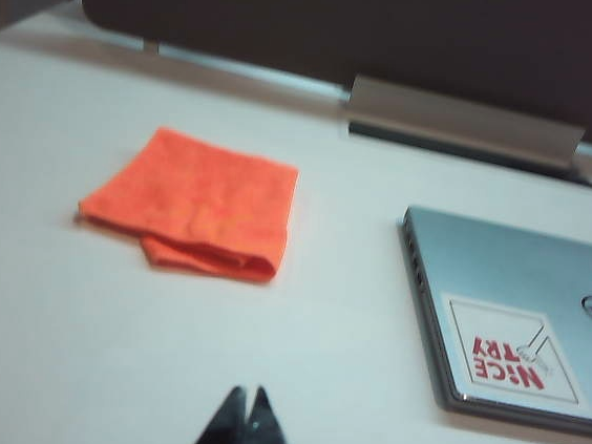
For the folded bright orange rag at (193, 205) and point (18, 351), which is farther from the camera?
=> The folded bright orange rag at (193, 205) is farther.
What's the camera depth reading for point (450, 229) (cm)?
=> Its depth is about 47.0 cm.
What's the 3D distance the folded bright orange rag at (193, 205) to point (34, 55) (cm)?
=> Roughly 40.2 cm in a straight line.
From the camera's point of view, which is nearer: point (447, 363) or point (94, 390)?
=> Going with point (94, 390).
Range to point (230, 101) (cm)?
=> I'd estimate 66.6 cm.
